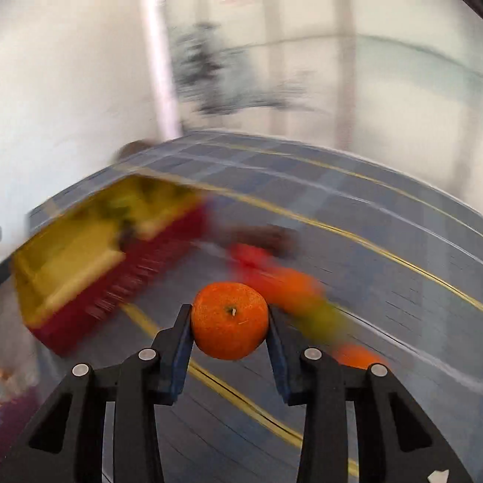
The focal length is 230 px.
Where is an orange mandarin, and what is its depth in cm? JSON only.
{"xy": [230, 320], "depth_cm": 9.3}
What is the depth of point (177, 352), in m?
0.077
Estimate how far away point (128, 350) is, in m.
0.162
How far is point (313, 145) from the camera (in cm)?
52.9
